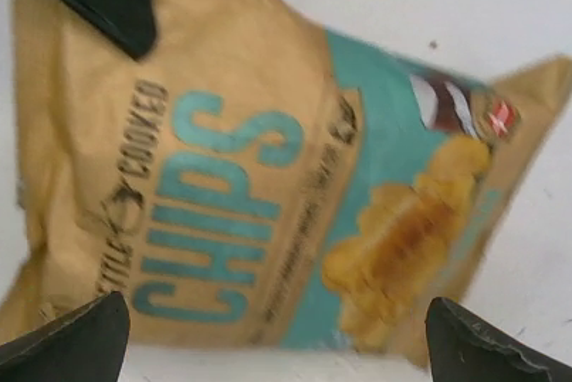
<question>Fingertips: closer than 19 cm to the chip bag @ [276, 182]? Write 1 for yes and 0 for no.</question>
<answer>1</answer>
